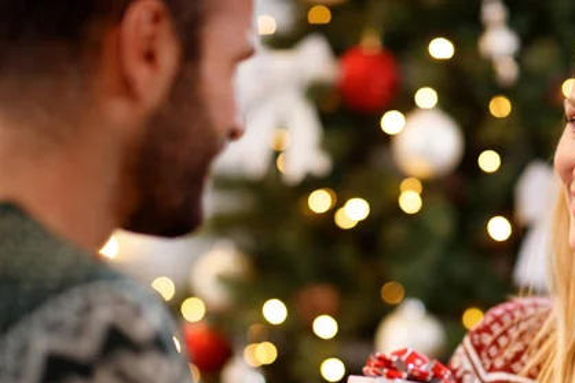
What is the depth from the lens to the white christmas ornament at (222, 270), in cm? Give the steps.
Edge pixels: (196, 295), (242, 252)
Real size across the view ≈ 22.2 cm
Size in pixels = √((242 - 196)² + (295 - 252)²) = 63 px
Focal length ≈ 1090 px
Distance from the camera = focal length × real size / size in pixels = 1090 × 22.2 / 63 = 384.1 cm
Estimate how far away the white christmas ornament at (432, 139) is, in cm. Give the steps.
Edge pixels: (391, 143), (464, 143)
Real size across the view ≈ 23.6 cm
Size in pixels = 464 - 391 = 73 px
Distance from the camera = focal length × real size / size in pixels = 1090 × 23.6 / 73 = 352.4 cm
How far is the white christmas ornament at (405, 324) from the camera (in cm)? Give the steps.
Edge pixels: (374, 335), (445, 335)
Real size across the view ≈ 22.4 cm
Size in pixels = 445 - 374 = 71 px
Distance from the camera = focal length × real size / size in pixels = 1090 × 22.4 / 71 = 343.9 cm
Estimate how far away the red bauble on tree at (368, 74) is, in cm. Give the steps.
Edge pixels: (366, 47), (366, 112)
Real size across the view ≈ 21.8 cm
Size in pixels = 112 - 47 = 65 px
Distance from the camera = focal length × real size / size in pixels = 1090 × 21.8 / 65 = 365.6 cm
